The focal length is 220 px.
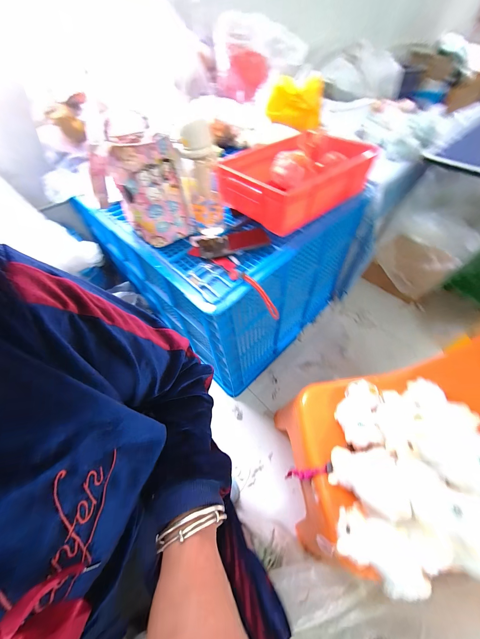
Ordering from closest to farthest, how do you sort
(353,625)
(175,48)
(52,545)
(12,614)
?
(12,614) < (52,545) < (353,625) < (175,48)

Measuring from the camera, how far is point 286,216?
1.660 ft

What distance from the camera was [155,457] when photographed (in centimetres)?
23.9

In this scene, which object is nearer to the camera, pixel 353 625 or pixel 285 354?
pixel 353 625

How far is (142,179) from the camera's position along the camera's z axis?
455 millimetres

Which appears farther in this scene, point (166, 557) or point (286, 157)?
point (286, 157)

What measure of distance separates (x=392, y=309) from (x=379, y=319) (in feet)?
0.304

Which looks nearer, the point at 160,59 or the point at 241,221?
the point at 241,221

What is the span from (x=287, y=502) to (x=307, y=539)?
0.111 meters

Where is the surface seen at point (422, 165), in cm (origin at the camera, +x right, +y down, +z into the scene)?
(58.5, -49.3, 72.0)

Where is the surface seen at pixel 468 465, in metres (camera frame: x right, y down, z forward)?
(0.327, 0.210, 0.322)

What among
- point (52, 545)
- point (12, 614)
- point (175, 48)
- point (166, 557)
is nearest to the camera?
point (12, 614)

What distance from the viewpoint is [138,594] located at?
10.51 inches

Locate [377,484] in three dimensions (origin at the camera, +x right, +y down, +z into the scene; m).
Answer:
(0.229, 0.275, 0.374)

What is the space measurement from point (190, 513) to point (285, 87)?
46.32 inches

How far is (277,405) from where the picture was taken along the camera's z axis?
2.744ft

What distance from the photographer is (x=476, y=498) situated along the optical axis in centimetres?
30.5

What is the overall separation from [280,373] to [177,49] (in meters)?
1.186

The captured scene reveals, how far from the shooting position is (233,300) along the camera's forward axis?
18.00 inches

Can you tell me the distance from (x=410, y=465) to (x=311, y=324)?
0.661m

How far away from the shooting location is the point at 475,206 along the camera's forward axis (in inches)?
30.28

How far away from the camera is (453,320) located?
0.927 m

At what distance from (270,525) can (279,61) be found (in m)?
1.624
